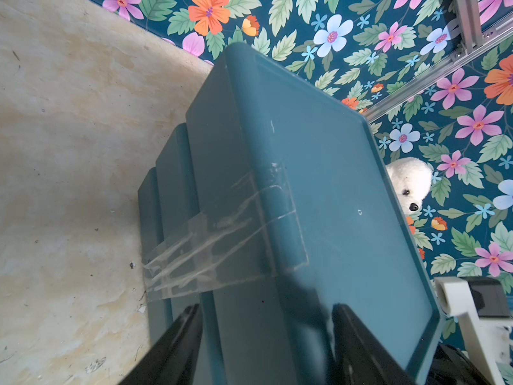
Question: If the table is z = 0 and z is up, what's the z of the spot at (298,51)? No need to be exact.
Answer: approx. 116 mm

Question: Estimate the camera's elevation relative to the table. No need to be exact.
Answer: approx. 290 mm

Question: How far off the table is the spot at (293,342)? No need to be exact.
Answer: approx. 221 mm

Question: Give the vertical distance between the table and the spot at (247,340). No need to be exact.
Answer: approx. 191 mm

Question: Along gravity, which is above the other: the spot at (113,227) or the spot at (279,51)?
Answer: the spot at (279,51)

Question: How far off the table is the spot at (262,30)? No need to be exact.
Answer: approx. 105 mm

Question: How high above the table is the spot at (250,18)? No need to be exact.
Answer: approx. 108 mm

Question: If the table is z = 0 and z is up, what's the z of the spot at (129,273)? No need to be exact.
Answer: approx. 0 mm

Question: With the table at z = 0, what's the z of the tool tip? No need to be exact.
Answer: approx. 208 mm

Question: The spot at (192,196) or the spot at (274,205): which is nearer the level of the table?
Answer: the spot at (192,196)

